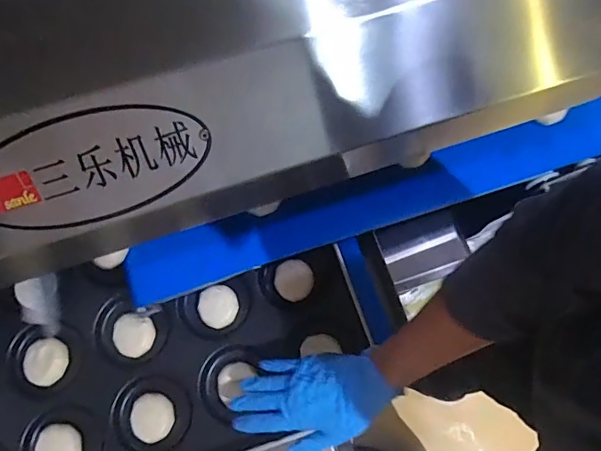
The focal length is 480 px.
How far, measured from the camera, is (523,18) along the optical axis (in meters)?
0.410

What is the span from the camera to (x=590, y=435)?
41.8 centimetres

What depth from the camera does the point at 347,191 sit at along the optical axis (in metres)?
0.632

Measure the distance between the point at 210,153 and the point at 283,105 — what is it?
74 millimetres

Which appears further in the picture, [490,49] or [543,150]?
[543,150]

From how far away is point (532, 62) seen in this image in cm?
43.6

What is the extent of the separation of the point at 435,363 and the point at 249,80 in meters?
0.326

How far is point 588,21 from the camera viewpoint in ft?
1.381

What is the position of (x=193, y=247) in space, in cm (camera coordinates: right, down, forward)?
(-13.8, 2.8, 61.5)

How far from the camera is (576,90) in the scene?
0.472 m

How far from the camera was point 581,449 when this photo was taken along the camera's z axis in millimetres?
430

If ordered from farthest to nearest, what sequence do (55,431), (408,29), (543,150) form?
(543,150) > (55,431) > (408,29)

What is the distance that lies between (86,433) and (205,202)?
1.278 feet

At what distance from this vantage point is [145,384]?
0.632 m

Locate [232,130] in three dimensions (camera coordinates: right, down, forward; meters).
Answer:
(-0.057, -0.080, 0.400)

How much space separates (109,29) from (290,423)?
1.578 ft

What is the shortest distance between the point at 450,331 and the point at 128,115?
35.8 cm

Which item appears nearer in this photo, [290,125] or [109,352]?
[290,125]

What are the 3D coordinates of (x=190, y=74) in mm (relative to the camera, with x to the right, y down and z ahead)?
(-86, -119, 376)

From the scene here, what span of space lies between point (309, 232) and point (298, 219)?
24 mm

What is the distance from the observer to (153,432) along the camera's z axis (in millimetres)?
612

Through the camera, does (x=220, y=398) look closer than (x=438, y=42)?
No

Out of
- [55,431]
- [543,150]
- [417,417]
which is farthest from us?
[417,417]
